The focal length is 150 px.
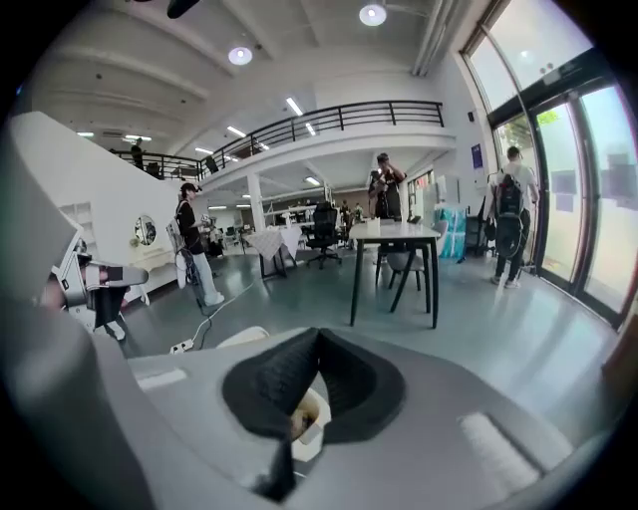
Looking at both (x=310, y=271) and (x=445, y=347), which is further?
(x=310, y=271)

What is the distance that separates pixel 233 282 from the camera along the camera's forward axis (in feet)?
7.746

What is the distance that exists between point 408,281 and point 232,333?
6.671ft

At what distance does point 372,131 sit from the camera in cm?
268.6

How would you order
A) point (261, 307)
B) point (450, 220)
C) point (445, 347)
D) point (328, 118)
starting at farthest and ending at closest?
point (328, 118) → point (450, 220) → point (261, 307) → point (445, 347)

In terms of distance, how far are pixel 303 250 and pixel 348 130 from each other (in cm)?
316.1

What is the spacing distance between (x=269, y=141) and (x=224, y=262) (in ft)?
12.128

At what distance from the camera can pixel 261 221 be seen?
4.123 m

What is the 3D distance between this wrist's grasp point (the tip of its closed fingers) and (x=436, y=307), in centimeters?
123.1

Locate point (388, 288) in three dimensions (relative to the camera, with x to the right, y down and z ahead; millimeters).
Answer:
(795, 402, 1649)

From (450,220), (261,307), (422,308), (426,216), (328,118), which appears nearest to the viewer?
(422,308)

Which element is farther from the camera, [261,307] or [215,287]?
[215,287]

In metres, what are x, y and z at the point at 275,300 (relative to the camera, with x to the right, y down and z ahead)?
(-0.531, 0.549, 1.701)

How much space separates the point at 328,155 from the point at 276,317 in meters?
3.597

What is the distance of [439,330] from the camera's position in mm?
905

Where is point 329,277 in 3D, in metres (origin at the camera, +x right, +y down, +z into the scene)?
(0.133, 0.342, 2.180)

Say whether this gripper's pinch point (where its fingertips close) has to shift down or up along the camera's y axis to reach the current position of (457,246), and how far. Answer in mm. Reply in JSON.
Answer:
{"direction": "up", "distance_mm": 196}

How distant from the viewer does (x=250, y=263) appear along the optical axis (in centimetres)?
342.4

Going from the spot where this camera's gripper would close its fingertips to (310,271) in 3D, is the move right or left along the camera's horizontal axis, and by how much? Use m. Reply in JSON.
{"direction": "left", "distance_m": 0.157}

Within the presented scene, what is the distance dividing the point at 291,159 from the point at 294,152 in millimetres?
191

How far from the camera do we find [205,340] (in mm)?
1052

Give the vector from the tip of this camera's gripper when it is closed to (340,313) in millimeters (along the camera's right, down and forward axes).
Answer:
(195, 502, 1241)

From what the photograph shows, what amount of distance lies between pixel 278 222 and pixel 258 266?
2.181 metres

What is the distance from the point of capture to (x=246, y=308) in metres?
1.564

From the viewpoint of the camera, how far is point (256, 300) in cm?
172.9

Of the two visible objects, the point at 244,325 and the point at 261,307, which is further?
the point at 261,307

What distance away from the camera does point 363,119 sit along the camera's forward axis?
112.30 inches
